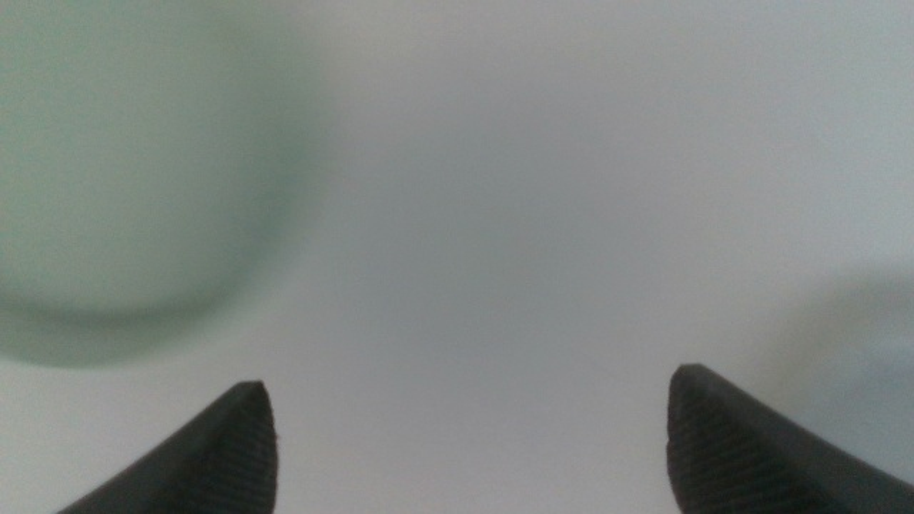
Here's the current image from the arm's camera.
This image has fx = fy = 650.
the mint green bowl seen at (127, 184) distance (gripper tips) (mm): 206
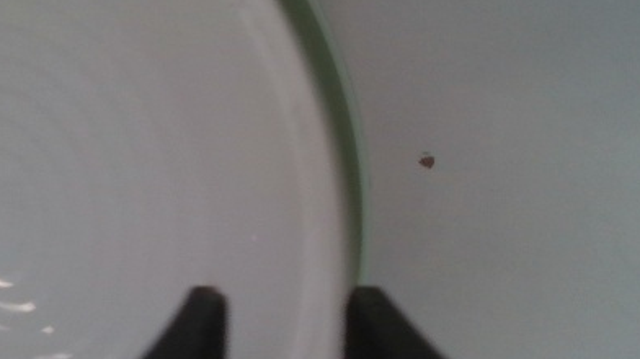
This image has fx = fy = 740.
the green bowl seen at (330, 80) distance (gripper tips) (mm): 77
